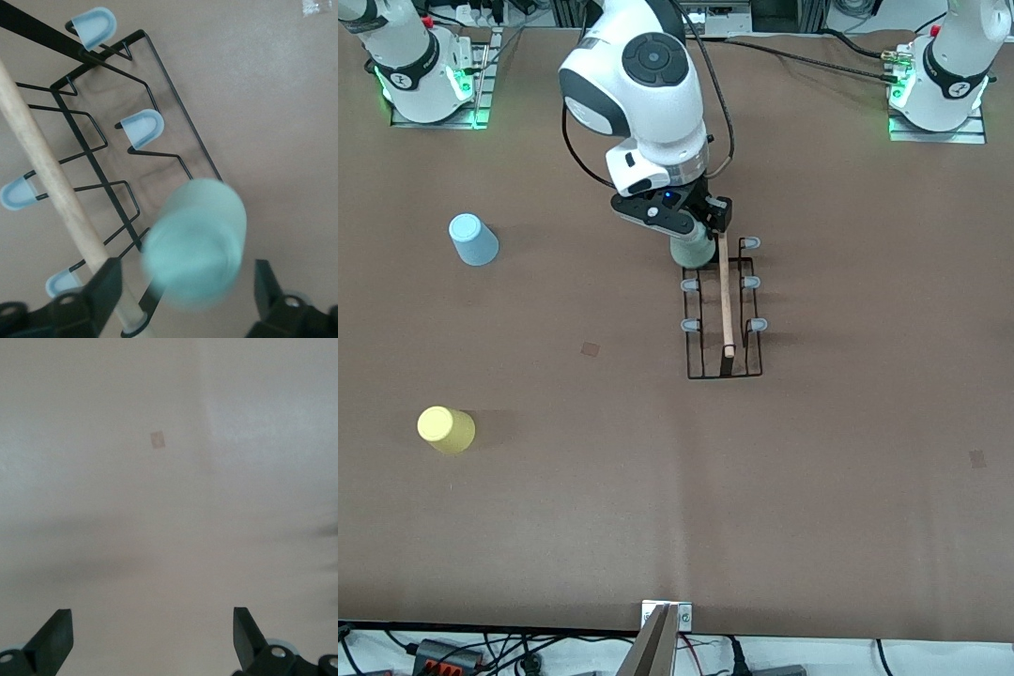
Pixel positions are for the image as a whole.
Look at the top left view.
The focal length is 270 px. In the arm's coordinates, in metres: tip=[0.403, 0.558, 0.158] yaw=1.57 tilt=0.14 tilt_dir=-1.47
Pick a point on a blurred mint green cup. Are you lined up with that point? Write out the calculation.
Blurred mint green cup: at (196, 244)
Going straight down, the gripper lands at: (190, 269)
Error right in the picture ≈ 0.004 m
Error up in the picture ≈ 0.015 m
Picture right, in the arm's axes = (cos(yaw), sin(yaw)) = (cos(1.57), sin(1.57)) = (0.001, 1.000)
Picture up, in the arm's axes = (-sin(yaw), cos(yaw)) = (-1.000, 0.001)
Move = error right × picture right + error up × picture up = 0.004 × (0.001, 1.000) + 0.015 × (-1.000, 0.001) = (-0.015, 0.004) m
Target = tip + move = (0.403, 0.558) + (-0.015, 0.004) = (0.388, 0.562) m
Distance to move = √((-0.015)² + 0.004²) = 0.016 m
Lined up (within 0.02 m)? 0.016 < 0.02, so yes
